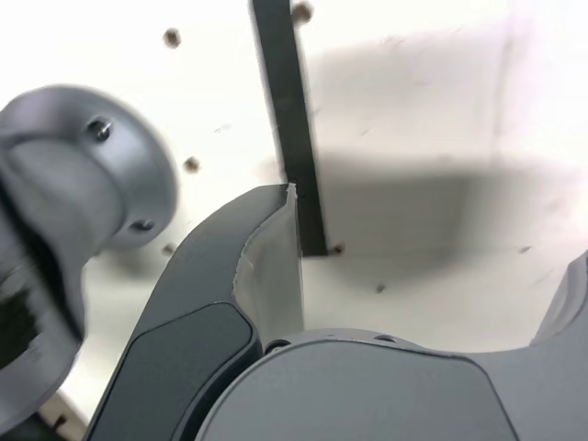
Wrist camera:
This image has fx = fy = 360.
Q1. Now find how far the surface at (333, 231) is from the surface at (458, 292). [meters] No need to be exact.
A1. Approx. 0.10 m

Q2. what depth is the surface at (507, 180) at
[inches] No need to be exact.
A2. Approx. 8 in

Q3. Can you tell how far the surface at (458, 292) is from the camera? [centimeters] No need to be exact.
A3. Approx. 24 cm

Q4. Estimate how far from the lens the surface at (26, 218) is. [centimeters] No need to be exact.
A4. Approx. 14 cm

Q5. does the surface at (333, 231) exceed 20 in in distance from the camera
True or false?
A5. False

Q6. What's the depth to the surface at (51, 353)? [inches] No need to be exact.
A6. Approx. 6 in

